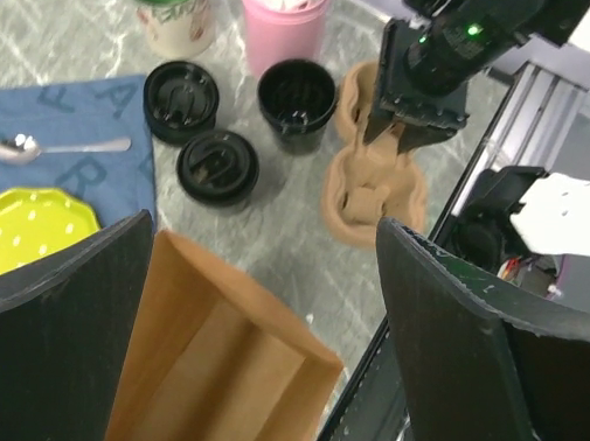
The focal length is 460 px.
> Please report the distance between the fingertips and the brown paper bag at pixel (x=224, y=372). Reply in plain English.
The Euclidean distance from the gripper fingertips to the brown paper bag at pixel (x=224, y=372) is 412 millimeters.
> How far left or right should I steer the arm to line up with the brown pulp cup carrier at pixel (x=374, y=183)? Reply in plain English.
Taken left-right from the claw, the brown pulp cup carrier at pixel (x=374, y=183) is located 106 millimeters right.
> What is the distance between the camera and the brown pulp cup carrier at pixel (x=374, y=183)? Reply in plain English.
From the viewpoint of this photo, the brown pulp cup carrier at pixel (x=374, y=183) is 508 millimeters away.
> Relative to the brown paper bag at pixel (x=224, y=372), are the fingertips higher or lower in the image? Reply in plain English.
The fingertips are higher in the image.
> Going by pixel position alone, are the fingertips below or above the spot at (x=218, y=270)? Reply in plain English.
In the photo, the fingertips are above the spot at (x=218, y=270).
